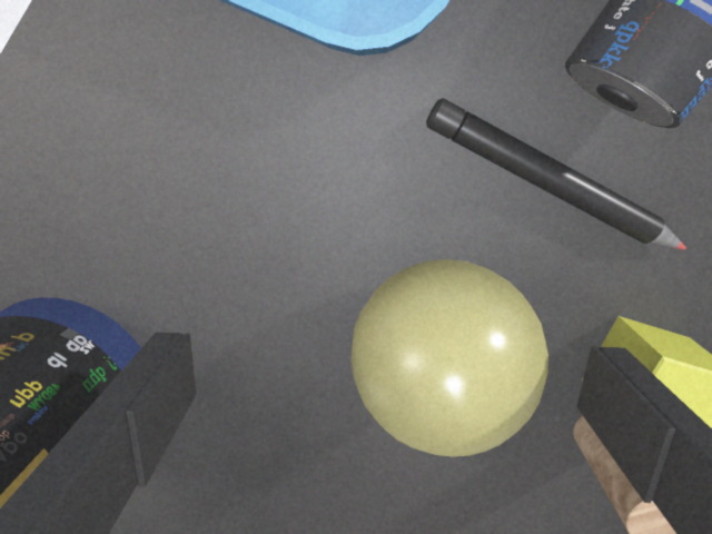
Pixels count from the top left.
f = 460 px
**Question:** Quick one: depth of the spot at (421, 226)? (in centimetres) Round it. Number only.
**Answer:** 15

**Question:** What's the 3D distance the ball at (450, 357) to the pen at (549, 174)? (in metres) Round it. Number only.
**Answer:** 0.07

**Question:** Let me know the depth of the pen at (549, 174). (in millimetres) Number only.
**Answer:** 135

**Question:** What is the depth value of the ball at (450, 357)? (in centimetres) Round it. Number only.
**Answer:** 11

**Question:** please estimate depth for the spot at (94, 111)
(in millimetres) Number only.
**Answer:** 143

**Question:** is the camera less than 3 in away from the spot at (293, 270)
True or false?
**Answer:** false

